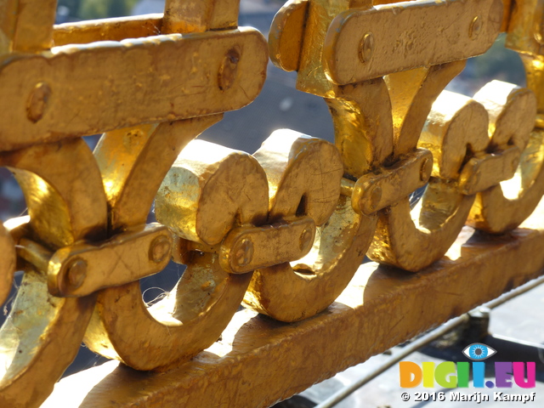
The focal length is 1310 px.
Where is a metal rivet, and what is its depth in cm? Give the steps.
Location: (229, 69)
Edges: (222, 90), (235, 47)
Span in the image = √((235 - 222)² + (90 - 47)²) = 45 px
Physical span ≈ 2.2 cm
Depth = focal length × physical span / span in the image = 1310 × 2.2 / 45 = 64.0 cm
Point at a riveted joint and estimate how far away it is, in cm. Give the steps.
Location: (104, 260)
Edges: (41, 269), (172, 246)
Span in the image = √((172 - 41)² + (269 - 246)²) = 133 px
Physical span ≈ 6.3 cm
Depth = focal length × physical span / span in the image = 1310 × 6.3 / 133 = 62.1 cm
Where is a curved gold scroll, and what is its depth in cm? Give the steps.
Location: (127, 299)
Edges: (144, 127), (163, 367)
Span in the image = √((163 - 144)² + (367 - 127)²) = 241 px
Physical span ≈ 12.0 cm
Depth = focal length × physical span / span in the image = 1310 × 12.0 / 241 = 65.2 cm
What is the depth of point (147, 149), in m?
0.64
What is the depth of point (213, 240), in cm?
68.5
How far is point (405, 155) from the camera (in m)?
0.81
